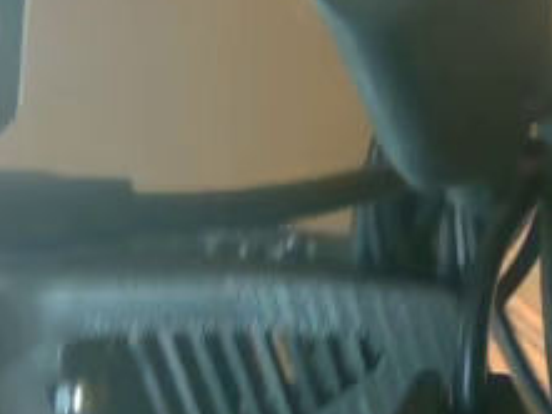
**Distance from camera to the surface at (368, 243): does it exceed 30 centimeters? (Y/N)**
N

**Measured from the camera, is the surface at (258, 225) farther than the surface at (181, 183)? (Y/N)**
N

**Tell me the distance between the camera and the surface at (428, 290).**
Its depth is about 13.0 centimeters.

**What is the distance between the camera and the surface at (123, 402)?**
I'd say 13.8 centimeters.

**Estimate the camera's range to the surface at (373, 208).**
The surface at (373, 208) sits about 14.1 centimeters away.

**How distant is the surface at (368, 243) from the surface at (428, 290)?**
Estimated: 1.6 centimeters.

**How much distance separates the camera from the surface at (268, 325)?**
I'd say 13.4 centimeters.

